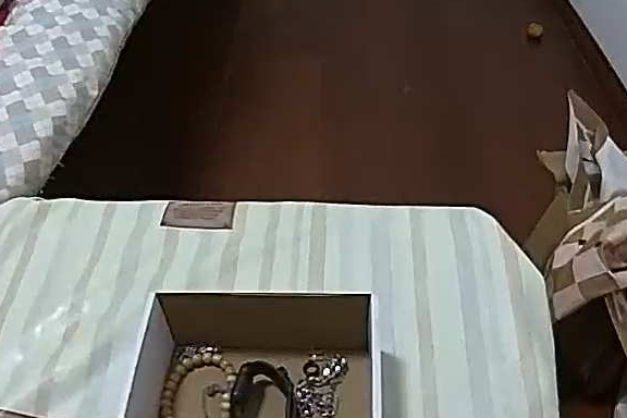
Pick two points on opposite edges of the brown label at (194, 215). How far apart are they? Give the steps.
Physical size ≈ 7.6 cm
Endpoints: (163, 215), (234, 215)
Apparent size = 234 - 163 = 71 px
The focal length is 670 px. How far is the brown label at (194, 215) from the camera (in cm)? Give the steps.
Distance = focal length · physical size / apparent size = 670 · 7.6 / 71 = 71.7 cm
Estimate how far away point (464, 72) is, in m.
1.746
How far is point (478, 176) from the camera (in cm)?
144.9
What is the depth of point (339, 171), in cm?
145.8
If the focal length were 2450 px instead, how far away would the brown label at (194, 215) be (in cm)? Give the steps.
Distance = focal length · physical size / apparent size = 2450 · 7.6 / 71 = 262.3 cm
